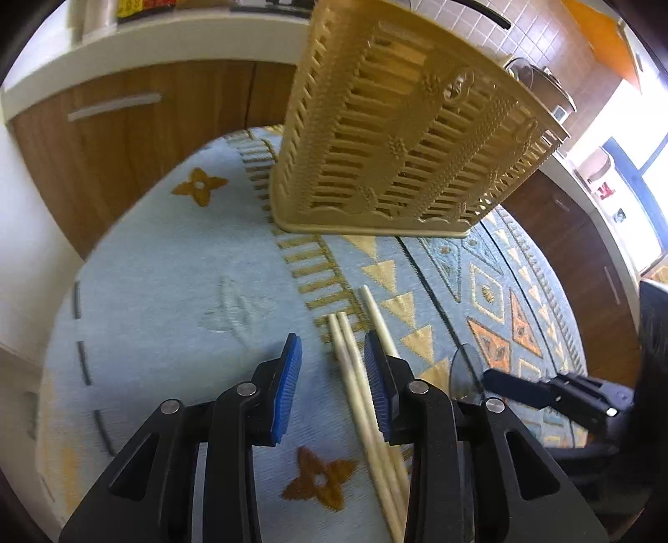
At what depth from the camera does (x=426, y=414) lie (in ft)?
0.219

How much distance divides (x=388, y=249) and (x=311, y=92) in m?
0.123

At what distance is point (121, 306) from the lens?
0.110 metres

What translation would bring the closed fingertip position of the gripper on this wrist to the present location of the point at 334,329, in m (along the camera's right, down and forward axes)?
(0.001, -0.005, 0.013)

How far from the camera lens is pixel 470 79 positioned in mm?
75

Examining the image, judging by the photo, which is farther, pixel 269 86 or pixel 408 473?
pixel 269 86

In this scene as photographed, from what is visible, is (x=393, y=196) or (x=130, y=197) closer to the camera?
(x=393, y=196)

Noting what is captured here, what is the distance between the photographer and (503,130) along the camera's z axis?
10.3cm

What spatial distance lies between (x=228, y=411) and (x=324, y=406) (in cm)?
6.6

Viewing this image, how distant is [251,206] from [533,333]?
0.950ft

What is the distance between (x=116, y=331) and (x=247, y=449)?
0.106 meters

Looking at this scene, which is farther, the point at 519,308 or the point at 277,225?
the point at 519,308

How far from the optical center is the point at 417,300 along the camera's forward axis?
17.3 centimetres

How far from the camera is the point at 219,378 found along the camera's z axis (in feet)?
0.374

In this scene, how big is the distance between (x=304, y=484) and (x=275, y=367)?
7.1 centimetres

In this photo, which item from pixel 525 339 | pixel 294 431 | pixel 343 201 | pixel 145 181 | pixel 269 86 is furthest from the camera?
pixel 145 181

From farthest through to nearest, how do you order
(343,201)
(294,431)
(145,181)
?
(145,181), (343,201), (294,431)

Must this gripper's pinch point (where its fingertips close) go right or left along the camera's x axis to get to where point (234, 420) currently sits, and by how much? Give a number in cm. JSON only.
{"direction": "left", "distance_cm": 3.0}

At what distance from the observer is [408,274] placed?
0.181 meters

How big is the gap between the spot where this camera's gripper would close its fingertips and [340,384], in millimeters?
24

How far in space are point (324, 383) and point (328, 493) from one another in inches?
2.55

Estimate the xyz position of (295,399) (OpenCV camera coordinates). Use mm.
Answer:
(-19, 63, 121)

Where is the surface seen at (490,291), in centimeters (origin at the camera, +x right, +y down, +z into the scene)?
(14.5, 1.3, 20.4)

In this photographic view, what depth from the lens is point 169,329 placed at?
0.380 ft

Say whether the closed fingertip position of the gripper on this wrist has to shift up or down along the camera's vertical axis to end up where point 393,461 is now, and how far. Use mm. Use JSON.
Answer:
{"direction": "down", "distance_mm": 71}

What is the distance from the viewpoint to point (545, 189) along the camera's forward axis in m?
0.440

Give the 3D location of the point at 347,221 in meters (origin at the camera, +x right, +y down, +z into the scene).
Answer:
(0.009, -0.037, 0.171)
